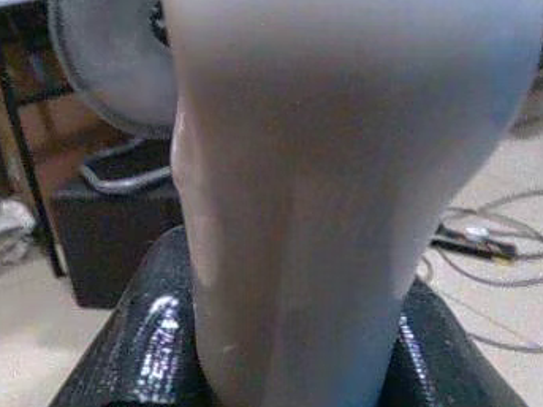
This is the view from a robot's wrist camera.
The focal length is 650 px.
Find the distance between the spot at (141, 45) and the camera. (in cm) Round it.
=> 118 centimeters
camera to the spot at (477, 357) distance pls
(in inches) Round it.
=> 3 inches
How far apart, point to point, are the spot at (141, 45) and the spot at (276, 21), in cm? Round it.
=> 119 centimeters
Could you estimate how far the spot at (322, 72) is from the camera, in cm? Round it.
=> 5 centimeters
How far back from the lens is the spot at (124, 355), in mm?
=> 61 millimeters
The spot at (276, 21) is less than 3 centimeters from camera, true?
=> no
